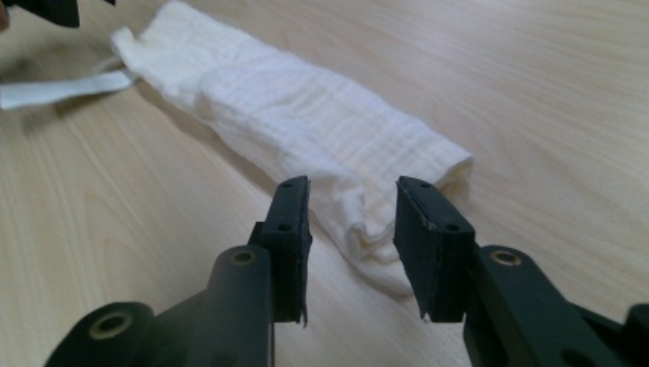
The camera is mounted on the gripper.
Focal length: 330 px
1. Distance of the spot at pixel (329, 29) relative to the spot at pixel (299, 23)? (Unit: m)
roughly 0.029 metres
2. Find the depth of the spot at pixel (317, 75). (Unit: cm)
roughly 18.6 centimetres
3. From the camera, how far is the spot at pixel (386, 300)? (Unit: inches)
roughly 5.2 inches
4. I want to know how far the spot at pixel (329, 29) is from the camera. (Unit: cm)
roughly 25.3 centimetres
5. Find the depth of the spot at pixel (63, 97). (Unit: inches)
roughly 9.8 inches
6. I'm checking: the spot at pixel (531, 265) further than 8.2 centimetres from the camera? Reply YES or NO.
NO
